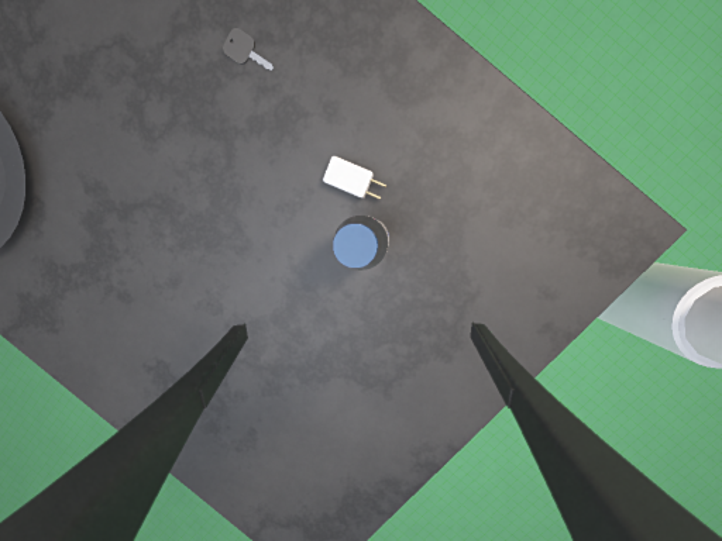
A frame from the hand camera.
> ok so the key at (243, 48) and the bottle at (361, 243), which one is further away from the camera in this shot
The key.
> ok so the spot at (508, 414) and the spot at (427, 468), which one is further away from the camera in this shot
The spot at (508, 414).
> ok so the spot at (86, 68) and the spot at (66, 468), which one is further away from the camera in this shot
The spot at (66, 468).
